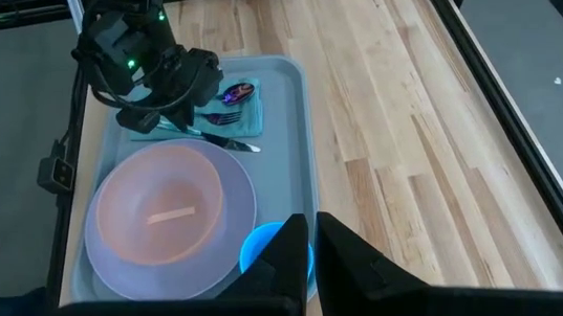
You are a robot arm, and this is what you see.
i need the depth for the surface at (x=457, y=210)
501 mm
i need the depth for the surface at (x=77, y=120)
611 mm
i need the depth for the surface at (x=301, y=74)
624 mm
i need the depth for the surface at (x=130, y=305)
33 mm
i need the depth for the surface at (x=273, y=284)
60 mm
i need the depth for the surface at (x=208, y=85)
486 mm
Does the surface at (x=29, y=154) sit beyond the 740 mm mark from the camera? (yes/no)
yes
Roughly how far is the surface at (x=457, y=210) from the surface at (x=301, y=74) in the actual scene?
346 mm
